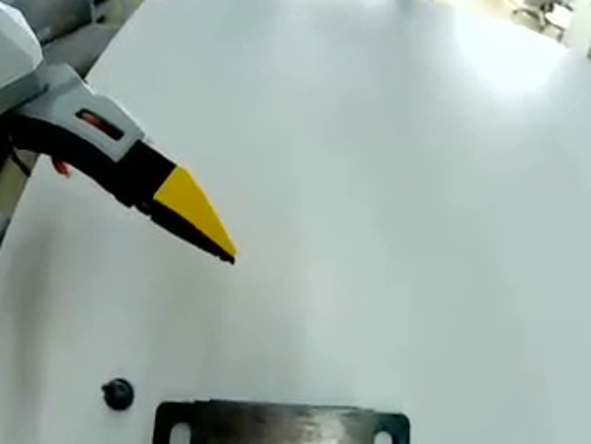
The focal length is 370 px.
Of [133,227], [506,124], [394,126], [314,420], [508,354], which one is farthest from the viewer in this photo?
[506,124]

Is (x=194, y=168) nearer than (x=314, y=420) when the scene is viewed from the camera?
No

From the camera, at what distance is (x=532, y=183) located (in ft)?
0.984

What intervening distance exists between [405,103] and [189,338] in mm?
291

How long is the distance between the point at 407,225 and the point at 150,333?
0.610 feet

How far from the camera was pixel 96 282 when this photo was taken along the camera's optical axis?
21.8 centimetres

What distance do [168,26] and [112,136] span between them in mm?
387

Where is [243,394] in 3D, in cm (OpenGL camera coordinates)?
(-2.7, -9.3, -18.3)

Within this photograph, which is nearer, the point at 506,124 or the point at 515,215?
the point at 515,215

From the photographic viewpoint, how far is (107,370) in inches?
7.29

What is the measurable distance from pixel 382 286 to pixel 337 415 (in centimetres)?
10.2

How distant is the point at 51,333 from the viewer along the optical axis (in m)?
0.195

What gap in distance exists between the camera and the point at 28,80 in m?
0.123

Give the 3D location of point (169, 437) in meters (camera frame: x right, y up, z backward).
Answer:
(-0.065, -0.113, -0.162)

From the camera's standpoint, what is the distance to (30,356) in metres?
0.185

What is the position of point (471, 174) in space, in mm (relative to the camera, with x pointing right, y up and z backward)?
(151, 48, -294)

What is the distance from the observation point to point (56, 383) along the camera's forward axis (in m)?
0.176

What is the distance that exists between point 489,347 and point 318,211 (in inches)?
5.78

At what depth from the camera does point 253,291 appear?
8.65 inches

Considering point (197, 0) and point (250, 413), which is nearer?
point (250, 413)

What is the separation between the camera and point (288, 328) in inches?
8.17

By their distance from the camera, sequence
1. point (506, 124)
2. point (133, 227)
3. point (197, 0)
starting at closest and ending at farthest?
point (133, 227) < point (506, 124) < point (197, 0)

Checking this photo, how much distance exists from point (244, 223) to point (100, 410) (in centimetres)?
15.2
